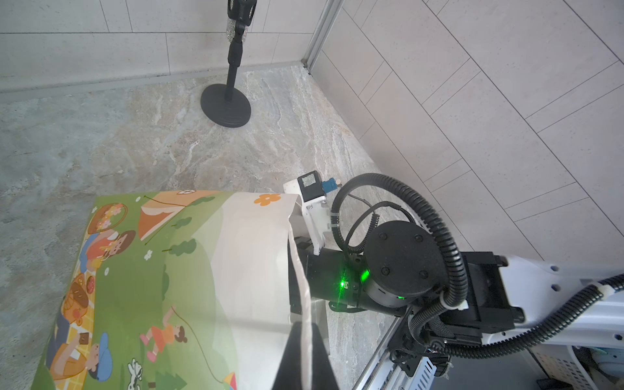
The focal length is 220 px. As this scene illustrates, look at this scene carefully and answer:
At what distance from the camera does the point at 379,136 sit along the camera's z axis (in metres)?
0.711

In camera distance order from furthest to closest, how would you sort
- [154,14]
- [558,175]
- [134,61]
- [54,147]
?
[558,175]
[134,61]
[154,14]
[54,147]

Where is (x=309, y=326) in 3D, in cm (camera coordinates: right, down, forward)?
(0.2, 4.6, 8.7)

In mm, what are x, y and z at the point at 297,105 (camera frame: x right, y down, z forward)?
(-19, -262, 621)

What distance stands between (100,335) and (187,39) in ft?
1.743

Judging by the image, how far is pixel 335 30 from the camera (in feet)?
2.188

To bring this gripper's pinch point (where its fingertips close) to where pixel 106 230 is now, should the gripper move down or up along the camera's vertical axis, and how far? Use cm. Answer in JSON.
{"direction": "up", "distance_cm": 2.4}

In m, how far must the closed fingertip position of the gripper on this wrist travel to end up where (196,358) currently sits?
0.109

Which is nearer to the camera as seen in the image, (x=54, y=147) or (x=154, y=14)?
(x=54, y=147)

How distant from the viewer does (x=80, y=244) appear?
30.9 cm

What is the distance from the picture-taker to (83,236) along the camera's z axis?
314 millimetres

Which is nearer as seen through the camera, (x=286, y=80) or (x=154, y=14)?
(x=154, y=14)

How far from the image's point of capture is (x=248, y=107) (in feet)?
1.731

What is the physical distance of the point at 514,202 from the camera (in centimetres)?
54.8

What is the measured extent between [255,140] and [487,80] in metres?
0.544

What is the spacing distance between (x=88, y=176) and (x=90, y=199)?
0.038 metres

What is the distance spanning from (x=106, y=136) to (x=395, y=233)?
18.97 inches

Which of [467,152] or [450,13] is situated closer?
[450,13]

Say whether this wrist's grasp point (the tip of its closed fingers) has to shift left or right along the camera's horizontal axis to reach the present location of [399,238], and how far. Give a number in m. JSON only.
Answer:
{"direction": "right", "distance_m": 0.080}

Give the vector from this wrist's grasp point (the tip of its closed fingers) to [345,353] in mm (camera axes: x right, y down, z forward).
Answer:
(80, 215, 315)

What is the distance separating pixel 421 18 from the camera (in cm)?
52.4

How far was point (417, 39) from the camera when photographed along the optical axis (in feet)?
1.792

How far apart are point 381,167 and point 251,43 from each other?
524 millimetres

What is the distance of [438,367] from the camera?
18.94 inches

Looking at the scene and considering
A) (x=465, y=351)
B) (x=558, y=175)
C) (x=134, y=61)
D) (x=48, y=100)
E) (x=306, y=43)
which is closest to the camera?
(x=465, y=351)

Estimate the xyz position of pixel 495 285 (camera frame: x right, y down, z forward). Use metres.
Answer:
(0.163, 0.065, 0.185)

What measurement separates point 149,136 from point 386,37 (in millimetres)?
623
